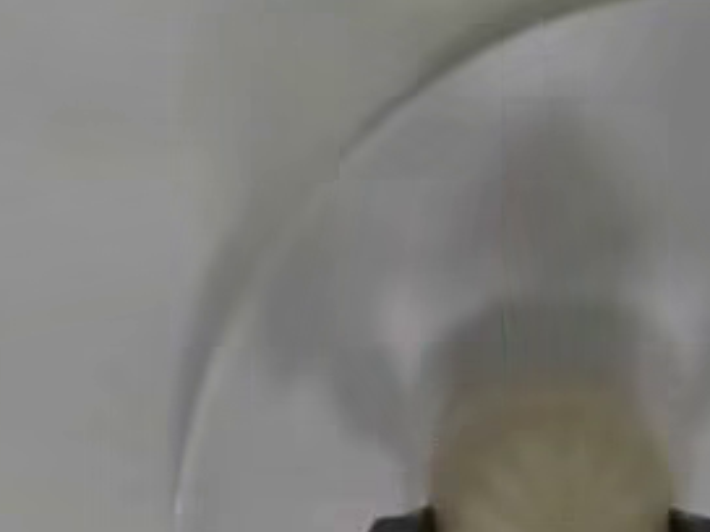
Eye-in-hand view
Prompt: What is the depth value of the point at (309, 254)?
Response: 9.2 inches, roughly.

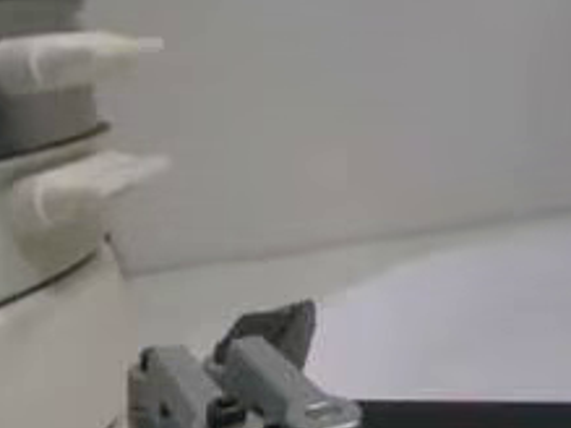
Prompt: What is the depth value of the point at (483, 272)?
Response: 20.8 inches, roughly.

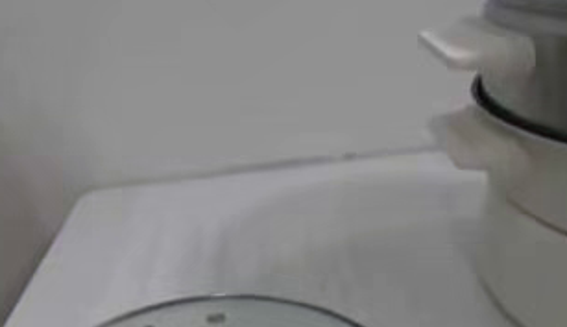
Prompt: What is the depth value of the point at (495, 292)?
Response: 16.7 inches, roughly.

